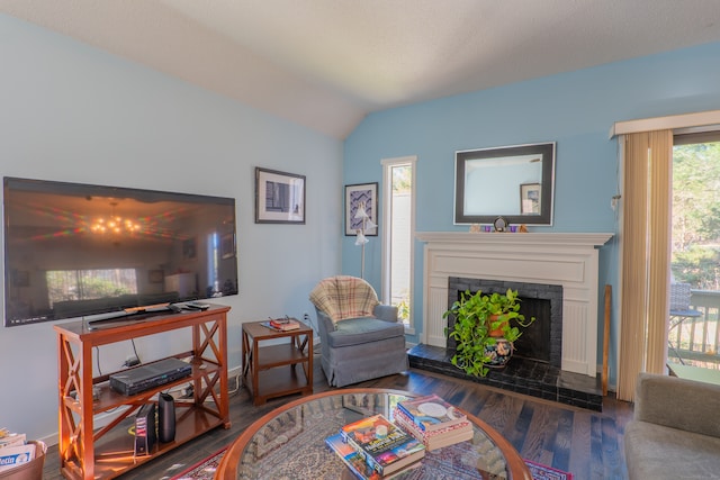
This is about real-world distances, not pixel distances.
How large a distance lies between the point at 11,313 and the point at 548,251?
3468 millimetres

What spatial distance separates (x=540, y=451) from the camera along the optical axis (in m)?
2.00

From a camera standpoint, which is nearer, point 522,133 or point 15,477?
point 15,477

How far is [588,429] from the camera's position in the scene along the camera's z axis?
7.29 feet

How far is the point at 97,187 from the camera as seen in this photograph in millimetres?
1867

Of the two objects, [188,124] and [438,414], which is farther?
[188,124]

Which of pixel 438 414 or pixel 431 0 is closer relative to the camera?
pixel 438 414

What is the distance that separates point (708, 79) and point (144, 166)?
13.1 feet

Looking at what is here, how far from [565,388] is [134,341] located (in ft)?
10.0

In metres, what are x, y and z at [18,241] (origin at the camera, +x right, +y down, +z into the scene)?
(-1.59, 0.01, 1.63)

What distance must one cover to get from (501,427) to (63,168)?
3101 millimetres

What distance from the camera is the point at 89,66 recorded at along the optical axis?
212 cm

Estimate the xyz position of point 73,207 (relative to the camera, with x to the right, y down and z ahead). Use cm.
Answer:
(-146, -17, 178)

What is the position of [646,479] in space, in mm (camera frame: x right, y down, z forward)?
(999, 836, 1220)

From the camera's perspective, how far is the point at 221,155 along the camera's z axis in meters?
2.86

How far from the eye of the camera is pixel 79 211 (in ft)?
5.90

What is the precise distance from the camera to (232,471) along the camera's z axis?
3.98 ft

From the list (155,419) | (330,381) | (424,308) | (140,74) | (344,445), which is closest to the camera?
(344,445)

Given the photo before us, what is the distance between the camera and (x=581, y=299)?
2.84 metres

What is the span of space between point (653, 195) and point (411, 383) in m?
2.31

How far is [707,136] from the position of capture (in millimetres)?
2533

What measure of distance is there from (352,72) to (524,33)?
1329mm

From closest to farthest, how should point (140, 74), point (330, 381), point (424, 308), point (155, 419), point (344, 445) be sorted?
point (344, 445), point (155, 419), point (140, 74), point (330, 381), point (424, 308)
